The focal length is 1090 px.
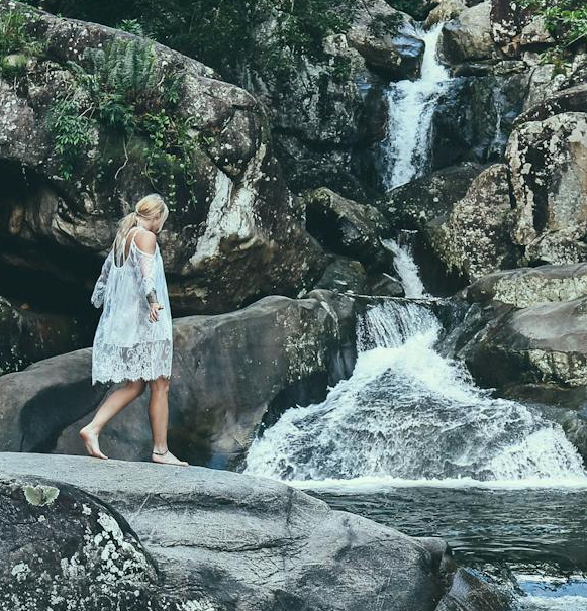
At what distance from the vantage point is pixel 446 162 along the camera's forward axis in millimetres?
23691

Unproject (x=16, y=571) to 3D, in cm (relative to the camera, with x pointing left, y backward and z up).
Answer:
(133, -549, -128)

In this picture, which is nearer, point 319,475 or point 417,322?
point 319,475

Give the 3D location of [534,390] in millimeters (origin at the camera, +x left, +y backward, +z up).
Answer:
(-3190, -14387, -1113)

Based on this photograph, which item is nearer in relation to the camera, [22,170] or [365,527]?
[365,527]

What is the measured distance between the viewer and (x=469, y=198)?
65.7 ft

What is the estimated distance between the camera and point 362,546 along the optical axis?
662 centimetres

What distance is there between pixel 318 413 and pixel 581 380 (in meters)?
3.47

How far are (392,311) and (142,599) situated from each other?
35.4ft

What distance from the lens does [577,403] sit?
13.8m

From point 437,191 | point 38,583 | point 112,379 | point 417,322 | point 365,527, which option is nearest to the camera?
point 38,583

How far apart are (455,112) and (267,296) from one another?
34.8 feet

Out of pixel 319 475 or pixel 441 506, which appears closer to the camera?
pixel 441 506

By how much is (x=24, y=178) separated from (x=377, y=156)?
11012mm

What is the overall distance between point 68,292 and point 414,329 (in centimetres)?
510

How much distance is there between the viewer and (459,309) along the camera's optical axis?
54.6 feet

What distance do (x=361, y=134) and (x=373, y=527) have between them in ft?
57.2

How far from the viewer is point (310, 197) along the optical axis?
64.5 feet

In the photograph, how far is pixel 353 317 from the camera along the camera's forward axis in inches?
607

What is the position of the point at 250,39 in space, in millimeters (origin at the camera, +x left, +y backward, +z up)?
(768, -19006, 4689)

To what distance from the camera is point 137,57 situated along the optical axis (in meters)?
14.3

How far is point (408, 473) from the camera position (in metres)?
13.0

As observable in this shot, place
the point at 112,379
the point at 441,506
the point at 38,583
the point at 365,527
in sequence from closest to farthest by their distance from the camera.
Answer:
1. the point at 38,583
2. the point at 365,527
3. the point at 112,379
4. the point at 441,506
